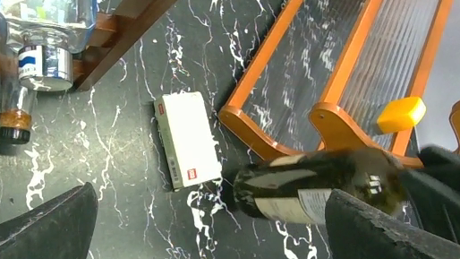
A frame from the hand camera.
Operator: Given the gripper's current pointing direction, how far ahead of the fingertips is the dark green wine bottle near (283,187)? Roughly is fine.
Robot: 14 centimetres
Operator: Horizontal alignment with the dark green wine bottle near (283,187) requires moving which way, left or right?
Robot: right
